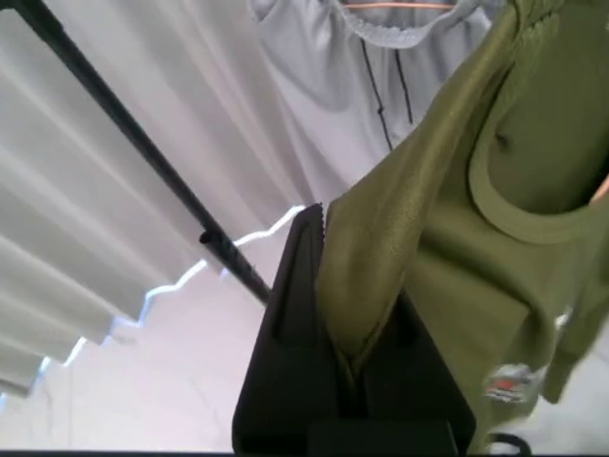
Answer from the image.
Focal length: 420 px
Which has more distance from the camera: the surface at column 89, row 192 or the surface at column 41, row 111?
the surface at column 89, row 192
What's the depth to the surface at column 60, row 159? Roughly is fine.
112 cm
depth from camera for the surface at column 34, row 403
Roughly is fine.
152 cm
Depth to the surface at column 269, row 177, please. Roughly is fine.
148 cm
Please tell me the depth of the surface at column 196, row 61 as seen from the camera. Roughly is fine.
112 cm
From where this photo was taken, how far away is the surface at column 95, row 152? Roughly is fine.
115 cm
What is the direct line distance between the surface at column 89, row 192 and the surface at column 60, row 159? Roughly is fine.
13 cm
